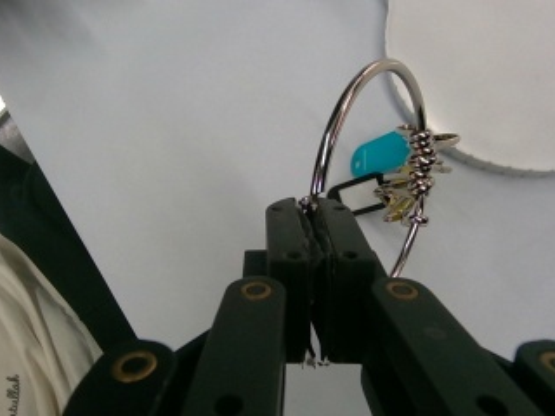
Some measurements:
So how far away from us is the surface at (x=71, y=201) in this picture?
approx. 31 cm
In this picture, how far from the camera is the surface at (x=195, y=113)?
approx. 28 cm
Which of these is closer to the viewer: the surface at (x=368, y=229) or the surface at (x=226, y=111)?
the surface at (x=368, y=229)
